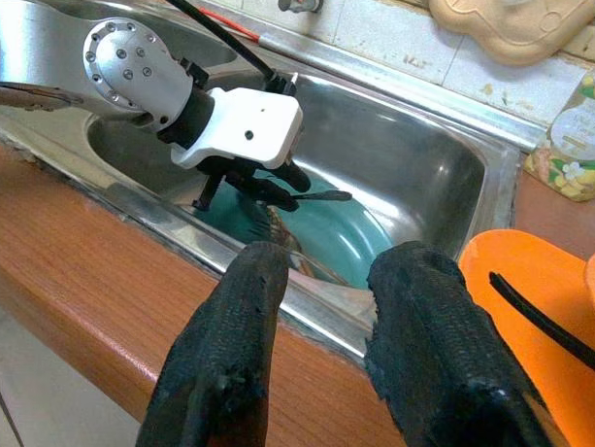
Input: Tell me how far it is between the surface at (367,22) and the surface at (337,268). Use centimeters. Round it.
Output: 41 centimeters
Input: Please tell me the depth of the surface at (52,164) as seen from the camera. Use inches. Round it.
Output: 10 inches
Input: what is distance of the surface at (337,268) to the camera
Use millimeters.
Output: 432 millimeters
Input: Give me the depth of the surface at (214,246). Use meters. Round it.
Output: 0.24 meters
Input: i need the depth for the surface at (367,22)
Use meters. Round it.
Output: 0.60 meters
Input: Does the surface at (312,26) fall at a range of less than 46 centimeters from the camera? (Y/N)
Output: N
